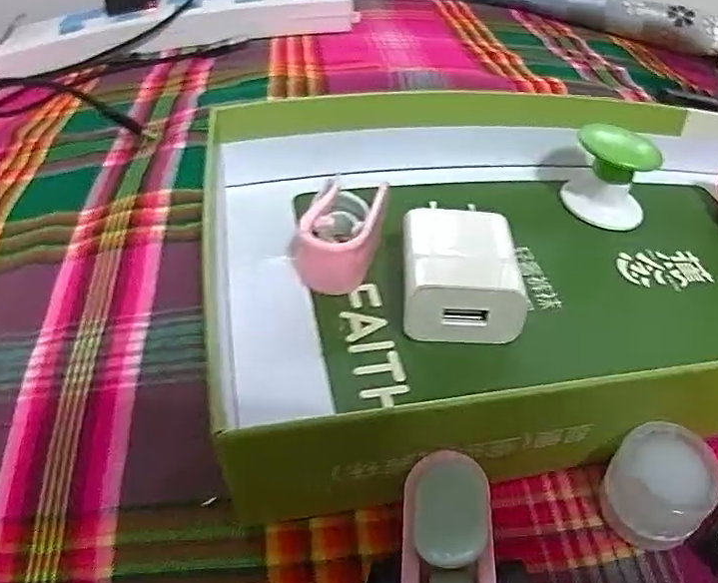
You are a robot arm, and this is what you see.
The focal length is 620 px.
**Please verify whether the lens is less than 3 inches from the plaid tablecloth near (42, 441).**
no

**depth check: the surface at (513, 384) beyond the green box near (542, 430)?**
yes

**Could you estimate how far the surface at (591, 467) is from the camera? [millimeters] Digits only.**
141

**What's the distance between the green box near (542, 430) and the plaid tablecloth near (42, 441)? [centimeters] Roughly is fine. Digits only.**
13

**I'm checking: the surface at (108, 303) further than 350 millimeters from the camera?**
no

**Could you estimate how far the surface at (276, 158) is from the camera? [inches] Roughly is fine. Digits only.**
9

